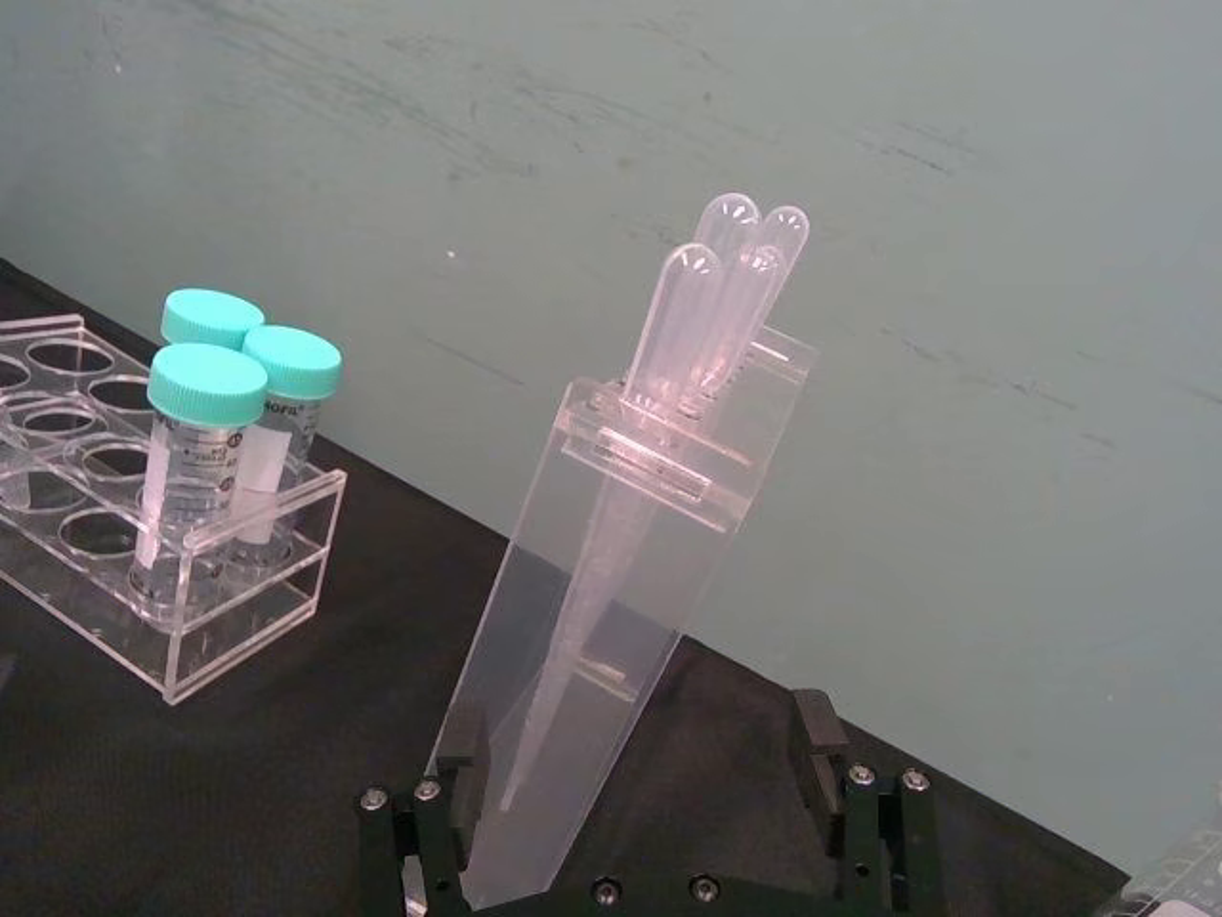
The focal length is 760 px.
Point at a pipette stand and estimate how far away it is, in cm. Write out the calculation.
Pixel: (638, 501)
Opposite edges: (503, 566), (676, 640)
Span in the image = sqrt((676 - 503)**2 + (640 - 566)**2) = 188 px
Actual span ~ 4.4 cm
Depth = focal length * actual span / span in the image = 760 * 4.4 / 188 = 17.8 cm
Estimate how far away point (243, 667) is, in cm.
29.5
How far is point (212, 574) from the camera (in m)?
0.267
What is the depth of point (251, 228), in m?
0.743
